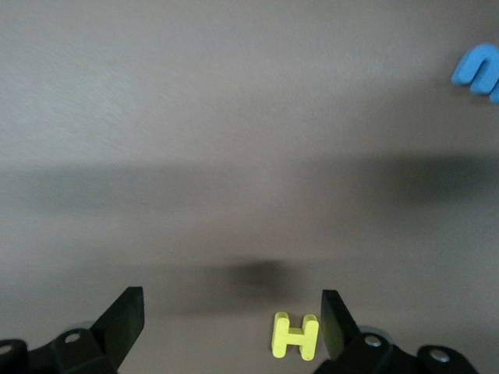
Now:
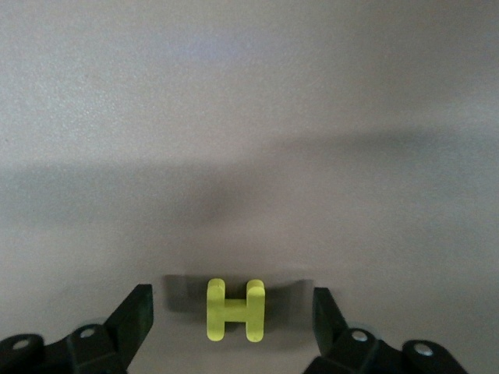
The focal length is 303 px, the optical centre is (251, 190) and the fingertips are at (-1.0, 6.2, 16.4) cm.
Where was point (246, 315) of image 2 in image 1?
[303, 340]
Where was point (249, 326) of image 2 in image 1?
[305, 348]
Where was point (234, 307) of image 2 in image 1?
[295, 334]
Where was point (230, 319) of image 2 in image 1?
[291, 342]
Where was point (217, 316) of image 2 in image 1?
[281, 340]
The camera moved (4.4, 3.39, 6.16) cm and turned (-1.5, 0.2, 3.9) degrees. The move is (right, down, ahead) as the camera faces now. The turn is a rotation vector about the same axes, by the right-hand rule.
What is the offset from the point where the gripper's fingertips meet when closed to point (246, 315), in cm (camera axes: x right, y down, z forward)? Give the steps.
In image 1: (303, 340)
Lens distortion: small
Without the rotation = (303, 340) rotated by (1.5, -0.2, -3.9) degrees = (311, 326)
Parallax in x = 311 - 246 = 65 px
Pixels from centre = 311 - 251 = 60 px
Depth = (focal length · move right - pixels from centre · move ahead) / parallax = (303 · 4.4 - 60 · 6.16) / 65 = (1333.2 - 369.6) / 65 = 963.6 / 65 = 14.8 cm
Right of the camera = (x - centre x) · depth / focal length = (246 - 251) · 14.8 / 303 = -0.2 cm
Down from the camera = (y - centre y) · depth / focal length = (315 - 190) · 14.8 / 303 = 6.1 cm
Offset = (right, down, depth) - fingertips = (-0.2, 6.1, 14.8) - (-1.0, 6.2, 16.4) = (0.8, -0.1, -1.6) cm
Is that point where the fingertips would close? yes
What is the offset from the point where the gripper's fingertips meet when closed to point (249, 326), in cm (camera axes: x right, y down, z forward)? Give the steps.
In image 1: (305, 348)
Lens distortion: small
Without the rotation = (305, 348) rotated by (1.5, -0.2, -3.9) degrees = (313, 334)
Parallax in x = 313 - 249 = 64 px
Pixels from centre = 313 - 251 = 62 px
Depth = (focal length · move right - pixels from centre · move ahead) / parallax = (303 · 4.4 - 62 · 6.16) / 64 = (1333.2 - 381.92) / 64 = 951.28 / 64 = 14.9 cm
Right of the camera = (x - centre x) · depth / focal length = (249 - 251) · 14.9 / 303 = -0.1 cm
Down from the camera = (y - centre y) · depth / focal length = (326 - 190) · 14.9 / 303 = 6.7 cm
Offset = (right, down, depth) - fingertips = (-0.1, 6.7, 14.9) - (-1.0, 6.2, 16.4) = (0.9, 0.5, -1.5) cm
Is that point where the fingertips would close? yes
